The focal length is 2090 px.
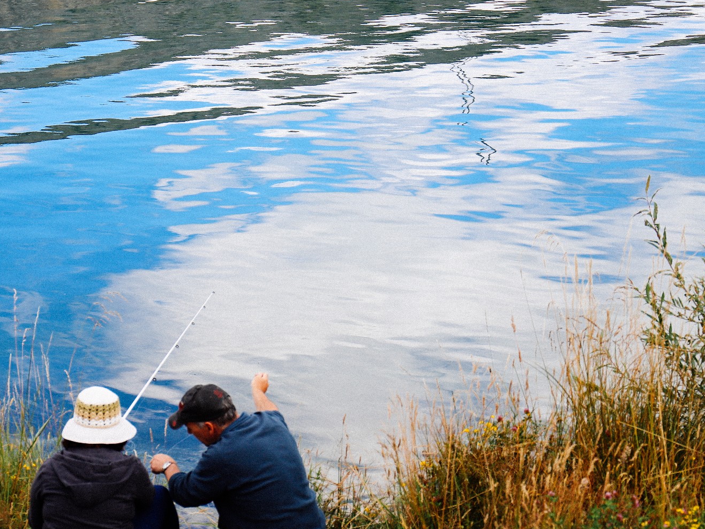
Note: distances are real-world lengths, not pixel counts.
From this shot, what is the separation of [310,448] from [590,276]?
5.18 meters

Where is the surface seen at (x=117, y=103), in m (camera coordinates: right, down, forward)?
(-4.37, -2.98, 38.93)

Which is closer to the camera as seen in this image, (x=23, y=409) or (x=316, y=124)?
(x=23, y=409)

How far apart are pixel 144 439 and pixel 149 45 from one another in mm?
36415

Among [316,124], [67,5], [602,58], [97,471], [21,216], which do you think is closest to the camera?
[97,471]

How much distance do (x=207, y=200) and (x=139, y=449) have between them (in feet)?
42.9

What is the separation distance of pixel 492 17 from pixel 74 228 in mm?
33197

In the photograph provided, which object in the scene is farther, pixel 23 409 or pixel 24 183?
pixel 24 183

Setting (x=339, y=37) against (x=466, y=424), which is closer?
(x=466, y=424)

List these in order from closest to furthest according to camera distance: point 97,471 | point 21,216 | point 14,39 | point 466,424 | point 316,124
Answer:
point 97,471 → point 466,424 → point 21,216 → point 316,124 → point 14,39

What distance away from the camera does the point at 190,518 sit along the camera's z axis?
44.1 feet

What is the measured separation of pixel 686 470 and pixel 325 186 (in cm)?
1857

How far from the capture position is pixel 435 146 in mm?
32849

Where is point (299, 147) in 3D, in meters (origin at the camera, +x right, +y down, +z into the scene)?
(-0.83, -1.83, 32.82)

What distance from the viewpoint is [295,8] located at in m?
61.1

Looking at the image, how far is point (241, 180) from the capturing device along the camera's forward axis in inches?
1169

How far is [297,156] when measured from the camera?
31891 millimetres

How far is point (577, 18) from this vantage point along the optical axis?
186 feet

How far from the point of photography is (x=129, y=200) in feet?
92.2

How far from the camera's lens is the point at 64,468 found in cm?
1011

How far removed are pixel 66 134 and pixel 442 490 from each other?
2458cm

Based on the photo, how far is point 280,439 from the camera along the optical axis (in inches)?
417

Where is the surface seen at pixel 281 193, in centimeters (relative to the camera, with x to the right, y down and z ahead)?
(-96, -97, 2841)
